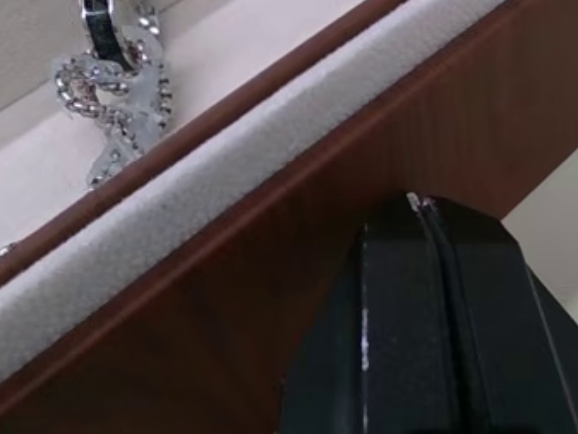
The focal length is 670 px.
distance from the surface at <105, 407> to the surface at <297, 84> in inches?
Answer: Roughly 1.7 inches
distance from the surface at <330, 326> to the surface at <462, 21> in inches?
Answer: Roughly 1.7 inches
distance from the surface at <467, 354> to the surface at <36, 26> in inches?
Answer: Roughly 4.1 inches
What's the depth to the surface at <330, 326> in inches?
Answer: Roughly 3.0 inches
What's the distance to the surface at <467, 354> from the camera position in inches?
Answer: Roughly 2.4 inches
Checking: how far is the surface at <297, 84> from my camera right now in inches?
Answer: Roughly 3.0 inches
More than 2 inches between the camera and the surface at <105, 407>? Reply YES or NO.
Answer: YES
Who's farther from the camera here, the surface at <36, 26> or the surface at <427, 76>?
Answer: The surface at <36, 26>
